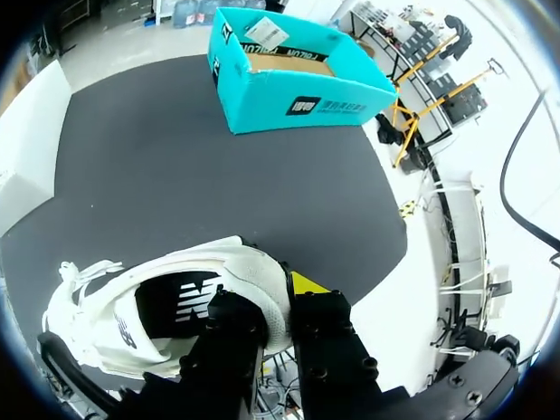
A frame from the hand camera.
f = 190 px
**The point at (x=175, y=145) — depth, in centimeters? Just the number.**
29.3

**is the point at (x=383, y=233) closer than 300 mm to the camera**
No.

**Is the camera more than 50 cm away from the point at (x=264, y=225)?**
No.

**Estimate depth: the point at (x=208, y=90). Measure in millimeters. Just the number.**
340

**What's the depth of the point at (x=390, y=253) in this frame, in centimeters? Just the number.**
42.7

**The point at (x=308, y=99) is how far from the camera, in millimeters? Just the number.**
297

